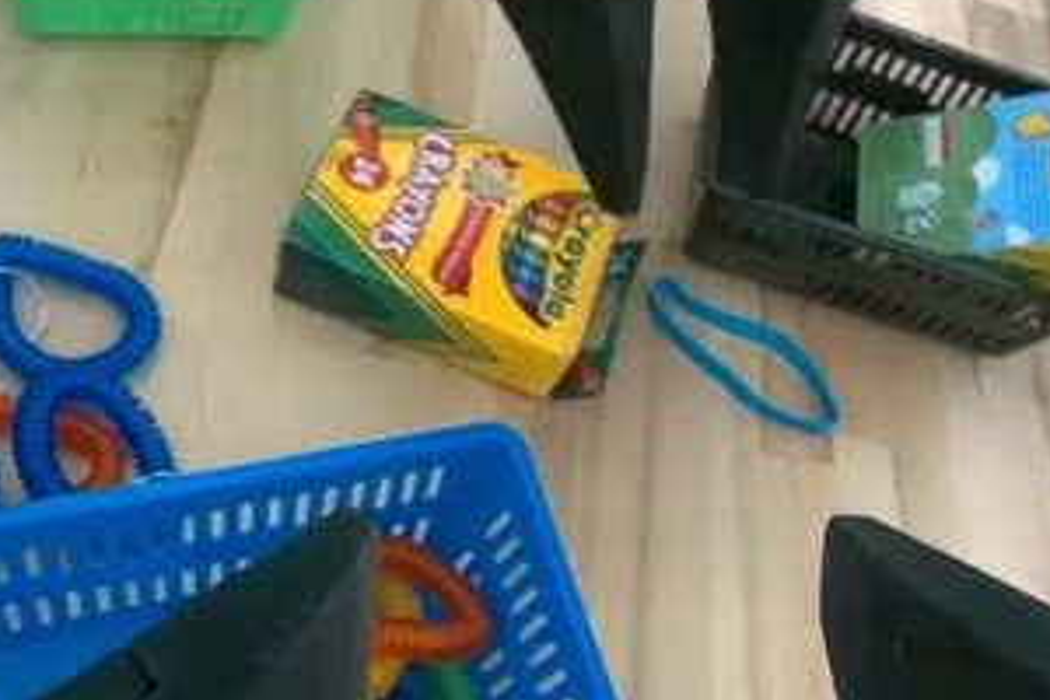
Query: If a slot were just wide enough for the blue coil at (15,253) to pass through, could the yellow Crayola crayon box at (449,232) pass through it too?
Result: No
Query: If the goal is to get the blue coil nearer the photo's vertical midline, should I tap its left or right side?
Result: Left
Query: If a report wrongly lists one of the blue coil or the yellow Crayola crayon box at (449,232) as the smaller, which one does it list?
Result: The yellow Crayola crayon box
